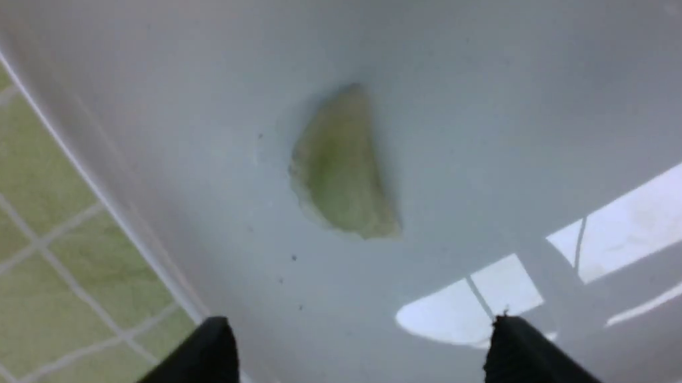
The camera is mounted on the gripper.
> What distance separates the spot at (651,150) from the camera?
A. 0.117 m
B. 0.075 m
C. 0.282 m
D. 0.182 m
D
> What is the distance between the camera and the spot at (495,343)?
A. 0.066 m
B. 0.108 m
B
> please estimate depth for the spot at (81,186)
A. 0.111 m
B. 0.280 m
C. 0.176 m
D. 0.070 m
C
